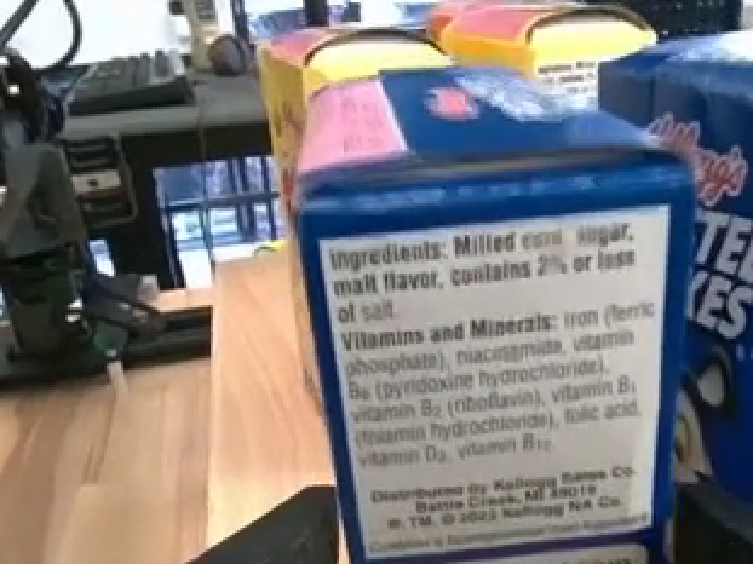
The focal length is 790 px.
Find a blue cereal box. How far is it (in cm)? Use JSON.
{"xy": [499, 209], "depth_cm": 7.7}
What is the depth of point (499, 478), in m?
0.092
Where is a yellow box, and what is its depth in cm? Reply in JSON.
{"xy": [548, 39], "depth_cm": 21.0}
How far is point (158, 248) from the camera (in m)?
1.029
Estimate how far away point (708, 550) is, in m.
0.093
